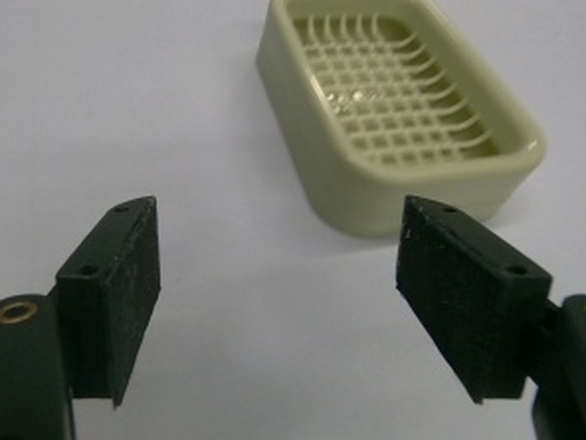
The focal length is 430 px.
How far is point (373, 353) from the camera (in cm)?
13.9
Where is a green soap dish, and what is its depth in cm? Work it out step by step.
Position in the image: (404, 119)
Edge pixels: (288, 141), (483, 65)
Apparent span = sqrt((483 - 288)^2 + (141 - 65)^2) = 209 px
Real span ≈ 9.1 cm
Distance from the camera = focal length * real span / apparent span = 430 * 9.1 / 209 = 18.7 cm
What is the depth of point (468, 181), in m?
0.15
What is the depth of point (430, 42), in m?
0.20
